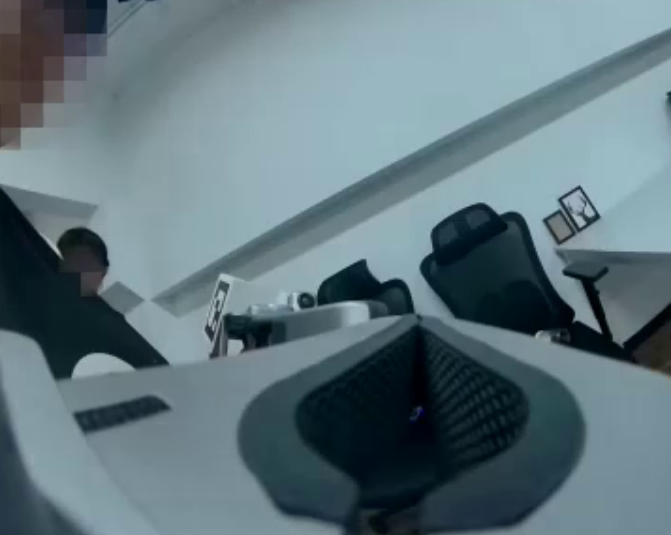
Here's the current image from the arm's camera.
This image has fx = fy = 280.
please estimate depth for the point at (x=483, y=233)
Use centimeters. 104.5 centimeters
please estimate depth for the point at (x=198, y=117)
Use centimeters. 158.3 centimeters
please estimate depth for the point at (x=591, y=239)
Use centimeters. 80.1 centimeters
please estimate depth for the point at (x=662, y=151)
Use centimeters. 75.0 centimeters
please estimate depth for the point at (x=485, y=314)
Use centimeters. 106.8 centimeters
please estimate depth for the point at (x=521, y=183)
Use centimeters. 108.6 centimeters
